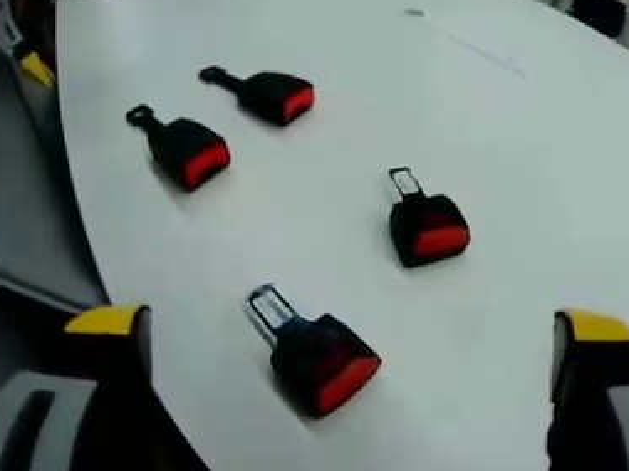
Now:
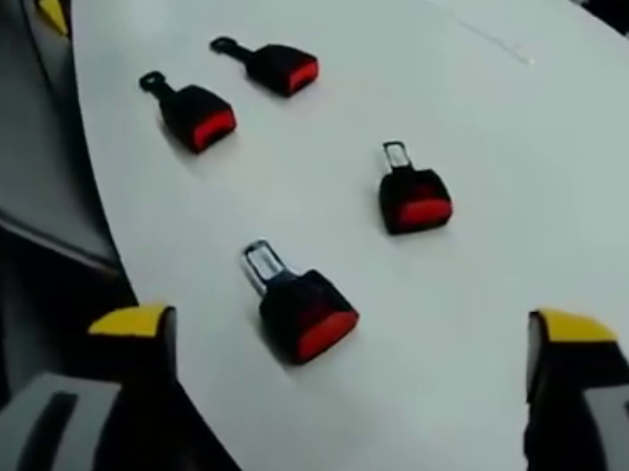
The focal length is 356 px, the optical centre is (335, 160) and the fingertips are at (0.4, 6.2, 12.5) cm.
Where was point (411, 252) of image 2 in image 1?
[429, 283]
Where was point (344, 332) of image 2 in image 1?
[366, 379]
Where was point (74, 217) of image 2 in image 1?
[64, 266]
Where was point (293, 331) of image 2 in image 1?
[310, 382]
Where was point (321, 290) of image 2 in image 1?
[337, 335]
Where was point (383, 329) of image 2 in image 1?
[405, 368]
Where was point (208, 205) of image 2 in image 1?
[206, 247]
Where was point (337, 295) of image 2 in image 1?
[356, 340]
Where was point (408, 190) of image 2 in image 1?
[421, 218]
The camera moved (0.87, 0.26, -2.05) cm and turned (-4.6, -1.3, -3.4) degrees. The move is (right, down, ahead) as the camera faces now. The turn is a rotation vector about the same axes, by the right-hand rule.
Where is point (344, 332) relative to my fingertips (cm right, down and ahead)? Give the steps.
Match in image 1: (366, 379)
Lens distortion: noticeable, but triangulation still works here
Without the rotation = (366, 379) rotated by (4.6, 1.3, 3.4) degrees = (361, 343)
Disparity in x = 361 - 344 = 17 px
Pixels from centre = 361 - 335 = 26 px
Depth = (focal length × move right - pixels from centre × move ahead) / disparity = (356 × 0.87 - 26 × (-2.05)) / 17 = (309.72 - (-53.3)) / 17 = 363.02 / 17 = 21.4 cm
Right of the camera ≈ 0.6 cm
Down from the camera ≈ 11.3 cm
From the fingertips = (right, down, depth) - fingertips = (0.6, 11.3, 21.4) - (0.4, 6.2, 12.5) = (0.2, 5.1, 8.9) cm
Between the fingers? no
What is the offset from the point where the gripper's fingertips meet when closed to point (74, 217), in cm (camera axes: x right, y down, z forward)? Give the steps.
Match in image 1: (64, 266)
Lens distortion: too large to triangulate
Estimated depth ≈ 22.9 cm
Right of the camera ≈ -21.1 cm
Down from the camera ≈ 4.6 cm
From the fingertips = (right, down, depth) - fingertips = (-21.1, 4.6, 22.9) - (0.4, 6.2, 12.5) = (-21.5, -1.6, 10.4) cm
Between the fingers? no
